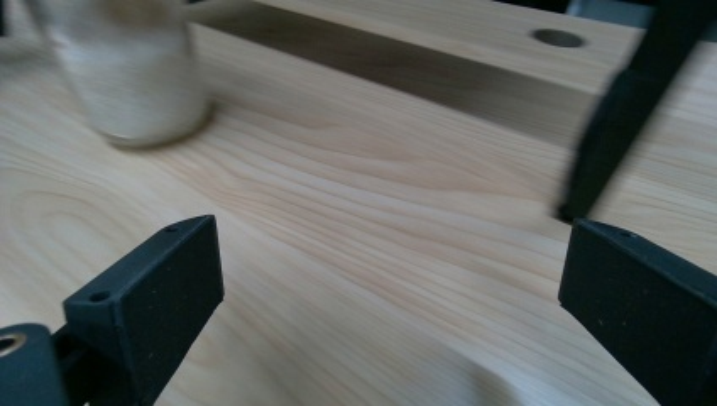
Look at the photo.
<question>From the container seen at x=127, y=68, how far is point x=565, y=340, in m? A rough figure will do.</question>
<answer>Looks like 0.15 m.</answer>
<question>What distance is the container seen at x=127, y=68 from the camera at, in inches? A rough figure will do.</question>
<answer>Around 5 in.</answer>
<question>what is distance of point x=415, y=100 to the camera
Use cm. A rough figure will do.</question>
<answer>16 cm or so.</answer>
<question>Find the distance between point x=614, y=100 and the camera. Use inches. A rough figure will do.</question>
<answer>4 in or so.</answer>
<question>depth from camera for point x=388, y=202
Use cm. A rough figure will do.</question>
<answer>Its depth is about 12 cm.</answer>
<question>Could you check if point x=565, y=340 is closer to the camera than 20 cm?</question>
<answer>Yes.</answer>
